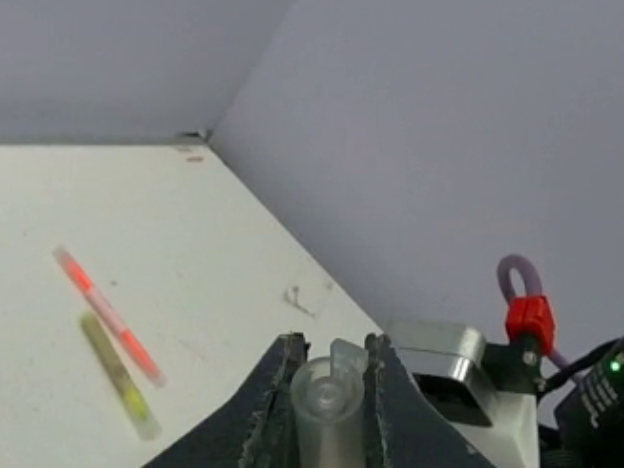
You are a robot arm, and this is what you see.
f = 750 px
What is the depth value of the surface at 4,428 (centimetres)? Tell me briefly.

49.4 cm from the camera.

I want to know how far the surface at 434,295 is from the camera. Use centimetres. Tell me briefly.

86.4 cm from the camera.

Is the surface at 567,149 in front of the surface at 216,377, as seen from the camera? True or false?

False.

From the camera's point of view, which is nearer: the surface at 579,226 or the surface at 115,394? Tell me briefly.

That would be the surface at 115,394.

